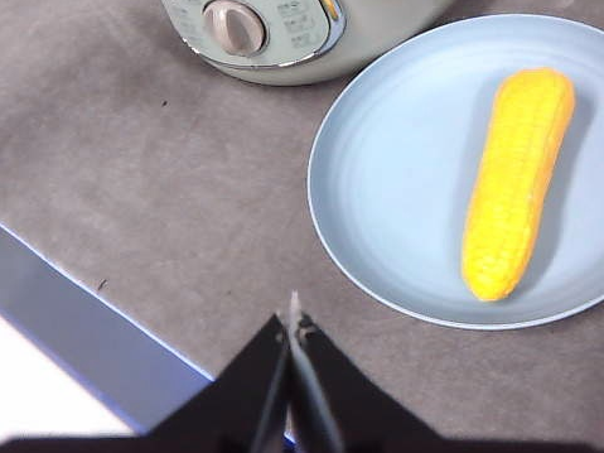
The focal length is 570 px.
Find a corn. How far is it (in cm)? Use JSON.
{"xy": [517, 179], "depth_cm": 28.5}
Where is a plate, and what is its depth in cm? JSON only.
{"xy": [382, 194], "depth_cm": 34.9}
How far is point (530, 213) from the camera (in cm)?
28.0
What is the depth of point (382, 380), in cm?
30.0
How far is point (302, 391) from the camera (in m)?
0.103
